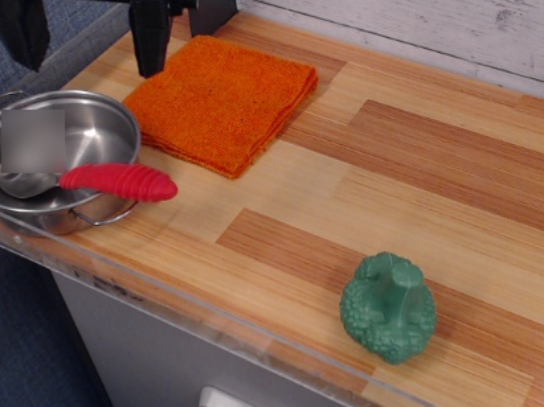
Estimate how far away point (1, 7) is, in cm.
34.0
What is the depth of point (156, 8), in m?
0.341
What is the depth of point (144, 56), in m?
0.363
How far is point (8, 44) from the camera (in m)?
0.357
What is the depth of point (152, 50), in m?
0.361
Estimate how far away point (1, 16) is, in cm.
34.4
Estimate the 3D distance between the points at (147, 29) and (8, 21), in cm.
5.9
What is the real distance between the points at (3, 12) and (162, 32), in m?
0.066
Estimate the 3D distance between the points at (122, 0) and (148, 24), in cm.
1.6
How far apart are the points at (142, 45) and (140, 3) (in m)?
0.025
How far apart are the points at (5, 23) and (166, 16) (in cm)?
6.9
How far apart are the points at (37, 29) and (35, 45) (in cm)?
0.8
